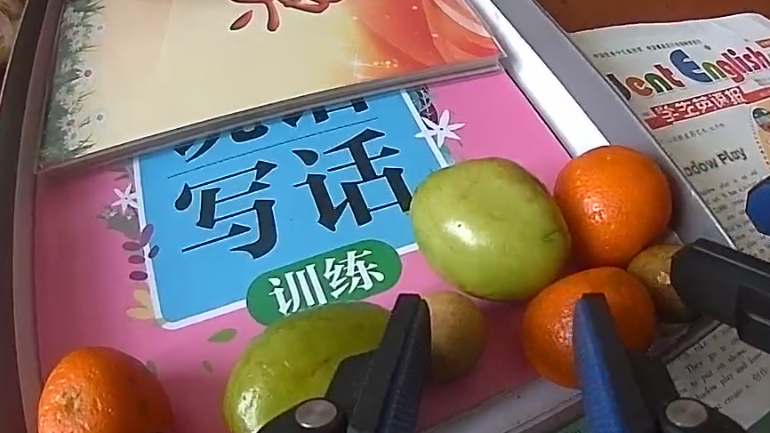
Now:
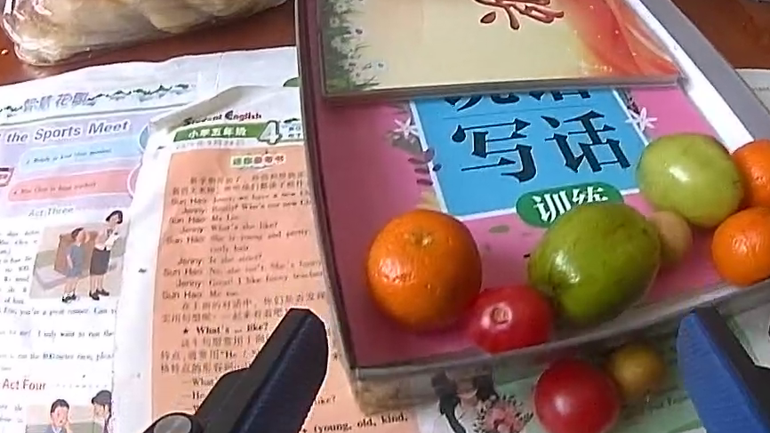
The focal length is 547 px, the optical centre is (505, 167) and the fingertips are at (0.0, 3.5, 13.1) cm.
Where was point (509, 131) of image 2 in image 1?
[247, 181]
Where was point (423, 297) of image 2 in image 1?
out of view
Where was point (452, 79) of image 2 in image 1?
[181, 120]
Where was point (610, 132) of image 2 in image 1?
[390, 158]
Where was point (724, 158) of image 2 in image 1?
[530, 199]
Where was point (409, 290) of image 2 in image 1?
out of view
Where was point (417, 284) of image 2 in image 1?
out of view
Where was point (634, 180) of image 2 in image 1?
[413, 233]
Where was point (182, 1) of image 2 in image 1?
out of view
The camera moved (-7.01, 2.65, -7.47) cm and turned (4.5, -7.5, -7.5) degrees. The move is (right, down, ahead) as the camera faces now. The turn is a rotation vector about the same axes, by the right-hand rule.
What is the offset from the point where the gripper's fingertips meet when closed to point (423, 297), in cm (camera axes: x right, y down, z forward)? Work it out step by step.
Same point in image 1: out of view, so can't triangulate
Depth ≈ 16.6 cm
Right of the camera ≈ -2.6 cm
Down from the camera ≈ 4.1 cm
Offset = (right, down, depth) - fingertips = (-2.6, 4.1, 16.6) - (0.0, 3.5, 13.1) = (-2.6, 0.6, 3.5) cm
Between the fingers? no
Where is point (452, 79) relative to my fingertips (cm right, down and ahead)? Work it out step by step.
Same point in image 1: (181, 120)
Lens distortion: too large to triangulate
Depth ≈ 27.0 cm
Right of the camera = (x - centre x) * depth / focal length = (452 - 505) * 27.0 / 547 = -2.6 cm
Down from the camera = (y - centre y) * depth / focal length = (79 - 167) * 27.0 / 547 = -4.3 cm
Offset = (right, down, depth) - fingertips = (-2.6, -4.3, 27.0) - (0.0, 3.5, 13.1) = (-2.6, -7.8, 13.9) cm
Between the fingers? no
